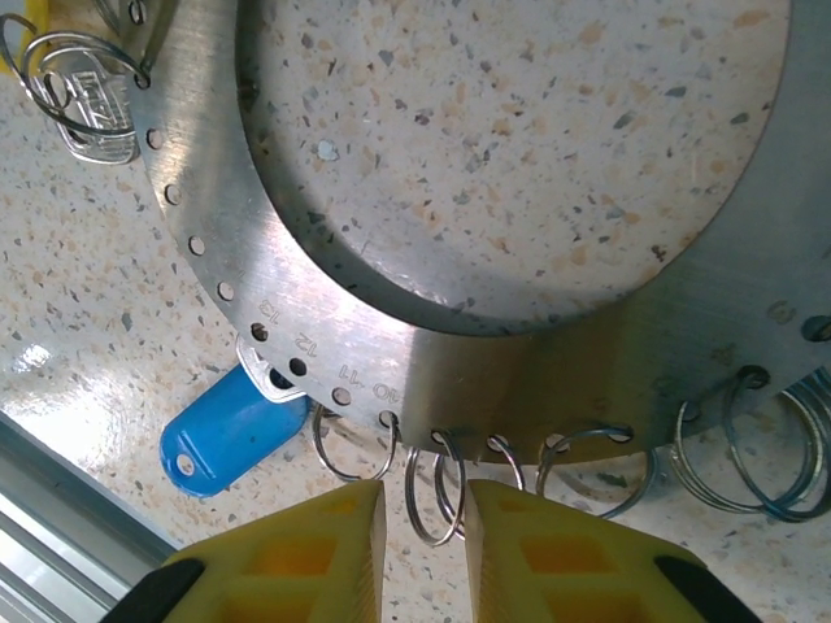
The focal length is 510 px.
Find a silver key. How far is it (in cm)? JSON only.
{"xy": [92, 110], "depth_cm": 11.7}
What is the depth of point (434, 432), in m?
0.104
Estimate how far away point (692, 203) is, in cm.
8.1
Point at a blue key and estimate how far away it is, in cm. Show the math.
Location: (235, 435)
Edges: (195, 401), (262, 458)
Size in pixels = √((262 - 195)² + (458 - 401)²) = 88 px
Physical size ≈ 2.2 cm
Distance = focal length · physical size / size in pixels = 510 · 2.2 / 88 = 12.8 cm
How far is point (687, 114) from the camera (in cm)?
7.7
